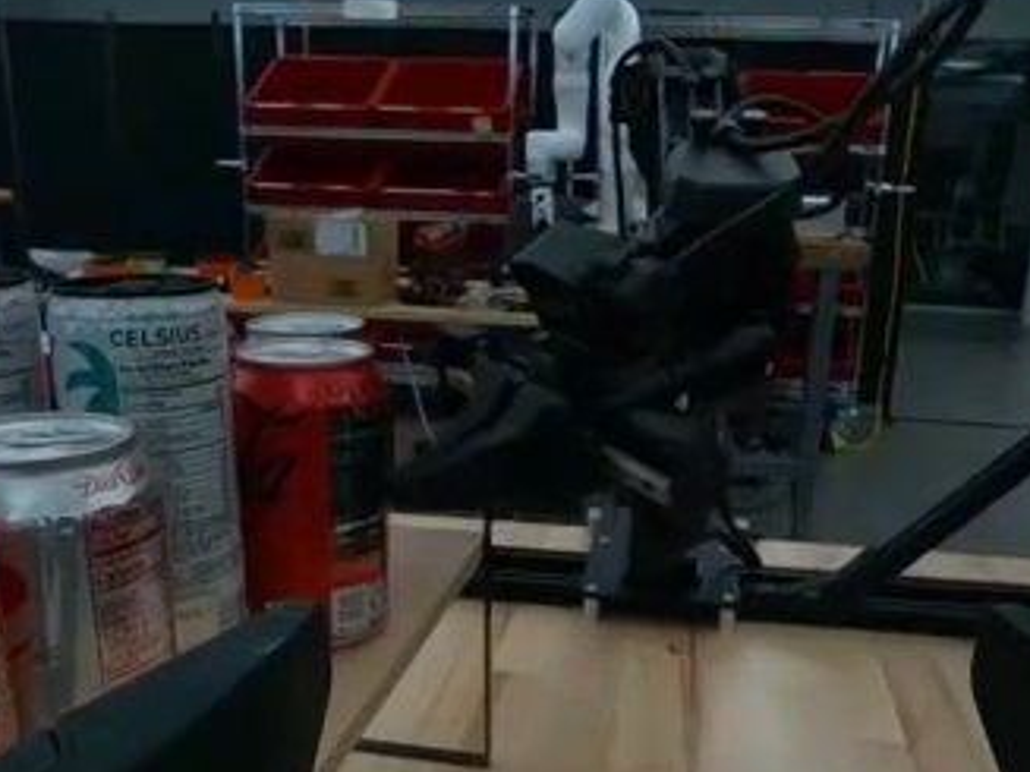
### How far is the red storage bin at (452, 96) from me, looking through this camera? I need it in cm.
Approximately 367.7 centimetres.

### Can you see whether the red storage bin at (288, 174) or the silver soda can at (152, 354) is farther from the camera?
The red storage bin.

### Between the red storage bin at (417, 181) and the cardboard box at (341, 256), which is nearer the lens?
The cardboard box.

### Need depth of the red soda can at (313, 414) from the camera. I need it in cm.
Approximately 38.9 centimetres.

